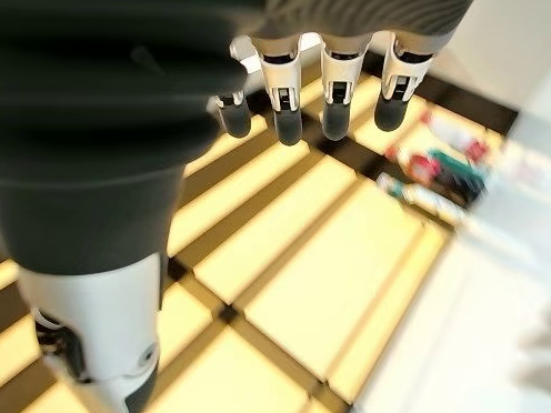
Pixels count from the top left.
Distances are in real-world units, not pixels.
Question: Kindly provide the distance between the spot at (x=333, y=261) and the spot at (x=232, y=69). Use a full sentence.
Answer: The 3D distance between the spot at (x=333, y=261) and the spot at (x=232, y=69) comes to 70.5 centimetres.

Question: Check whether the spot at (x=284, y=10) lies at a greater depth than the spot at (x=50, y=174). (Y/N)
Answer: Y

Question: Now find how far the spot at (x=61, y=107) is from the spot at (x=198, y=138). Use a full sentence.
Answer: The segment joining the spot at (x=198, y=138) and the spot at (x=61, y=107) has a length of 2.0 centimetres.

